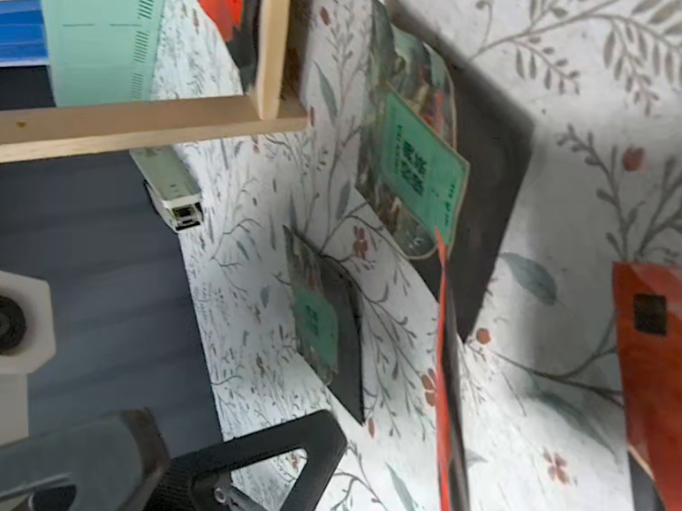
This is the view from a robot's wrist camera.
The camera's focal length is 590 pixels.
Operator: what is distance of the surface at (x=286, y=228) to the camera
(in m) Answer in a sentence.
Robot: Its depth is about 0.357 m.
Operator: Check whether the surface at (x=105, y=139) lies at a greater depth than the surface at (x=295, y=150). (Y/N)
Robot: N
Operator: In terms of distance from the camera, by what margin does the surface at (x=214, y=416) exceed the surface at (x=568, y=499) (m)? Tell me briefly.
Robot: Just about 0.589 m.
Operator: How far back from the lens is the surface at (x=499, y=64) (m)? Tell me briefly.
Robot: 0.163 m from the camera.
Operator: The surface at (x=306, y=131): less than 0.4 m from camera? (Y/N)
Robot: Y
